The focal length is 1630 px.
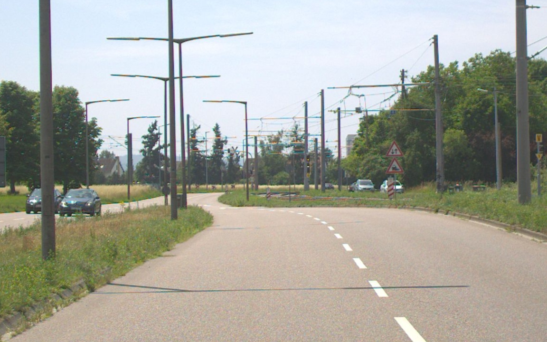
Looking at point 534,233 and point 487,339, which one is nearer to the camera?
point 487,339

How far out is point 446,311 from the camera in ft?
57.9

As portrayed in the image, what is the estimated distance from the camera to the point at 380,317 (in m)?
17.2

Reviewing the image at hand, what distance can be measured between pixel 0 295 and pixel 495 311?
533 centimetres

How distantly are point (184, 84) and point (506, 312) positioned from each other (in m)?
37.0

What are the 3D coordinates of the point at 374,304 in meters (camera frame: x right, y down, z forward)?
(1.17, 1.53, 18.79)

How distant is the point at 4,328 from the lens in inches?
592

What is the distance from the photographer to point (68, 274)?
70.4 feet

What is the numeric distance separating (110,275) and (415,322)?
7.10 metres

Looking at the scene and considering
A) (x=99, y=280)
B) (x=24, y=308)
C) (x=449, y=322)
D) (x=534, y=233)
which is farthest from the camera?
(x=534, y=233)

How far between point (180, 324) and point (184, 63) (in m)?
37.7

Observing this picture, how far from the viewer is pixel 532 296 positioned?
19.7 metres

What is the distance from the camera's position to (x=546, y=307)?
18089 mm

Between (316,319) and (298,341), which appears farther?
(316,319)

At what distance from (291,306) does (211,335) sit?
332 cm

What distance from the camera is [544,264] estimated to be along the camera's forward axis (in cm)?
2521

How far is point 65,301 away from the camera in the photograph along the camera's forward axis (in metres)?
18.8

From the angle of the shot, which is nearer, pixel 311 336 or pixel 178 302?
pixel 311 336

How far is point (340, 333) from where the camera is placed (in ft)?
50.6

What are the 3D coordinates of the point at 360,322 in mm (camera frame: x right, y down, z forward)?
(877, 1526, 16470)

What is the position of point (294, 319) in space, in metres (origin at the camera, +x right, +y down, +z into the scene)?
(0.22, 1.53, 16.82)

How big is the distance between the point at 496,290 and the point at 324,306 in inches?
114

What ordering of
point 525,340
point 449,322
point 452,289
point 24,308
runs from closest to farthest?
1. point 525,340
2. point 449,322
3. point 24,308
4. point 452,289
